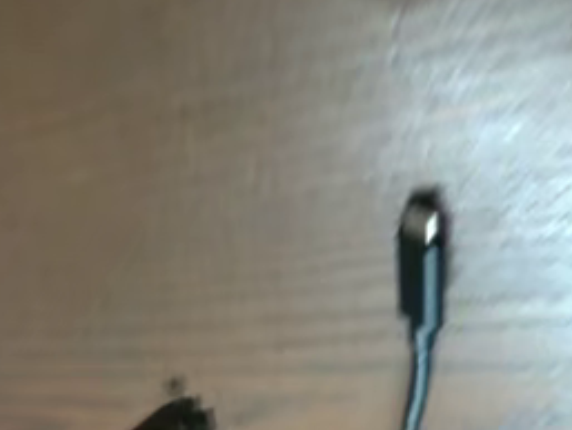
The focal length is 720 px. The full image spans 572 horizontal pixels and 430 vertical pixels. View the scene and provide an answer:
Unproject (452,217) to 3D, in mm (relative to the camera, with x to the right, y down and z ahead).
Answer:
(37, 1, 158)

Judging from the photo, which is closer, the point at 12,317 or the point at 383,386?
the point at 383,386

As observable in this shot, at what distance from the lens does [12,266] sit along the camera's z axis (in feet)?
0.717

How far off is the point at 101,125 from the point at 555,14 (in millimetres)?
106

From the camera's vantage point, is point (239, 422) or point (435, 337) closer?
point (435, 337)

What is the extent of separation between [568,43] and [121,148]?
10.5 cm

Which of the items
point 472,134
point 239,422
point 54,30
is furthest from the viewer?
point 239,422

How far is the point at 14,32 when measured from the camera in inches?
6.65

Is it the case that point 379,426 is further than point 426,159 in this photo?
Yes

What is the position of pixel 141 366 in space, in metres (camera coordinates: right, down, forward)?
(-0.041, 0.045, 0.228)

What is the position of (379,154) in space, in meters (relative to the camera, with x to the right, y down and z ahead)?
(0.021, -0.013, 0.155)

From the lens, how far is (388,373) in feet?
0.639

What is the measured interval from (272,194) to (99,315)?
2.98 inches

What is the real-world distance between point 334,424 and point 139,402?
0.064 m

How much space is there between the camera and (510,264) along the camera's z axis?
160 millimetres

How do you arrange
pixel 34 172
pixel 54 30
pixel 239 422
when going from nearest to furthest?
pixel 54 30, pixel 34 172, pixel 239 422

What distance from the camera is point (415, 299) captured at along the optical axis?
6.64 inches

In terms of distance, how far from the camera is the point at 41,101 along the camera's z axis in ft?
0.585

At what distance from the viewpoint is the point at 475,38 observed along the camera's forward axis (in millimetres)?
132

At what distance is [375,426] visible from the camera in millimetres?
210

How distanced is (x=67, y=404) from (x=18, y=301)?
0.045 m

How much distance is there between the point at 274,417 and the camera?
22.3 centimetres

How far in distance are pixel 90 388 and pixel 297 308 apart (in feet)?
0.287
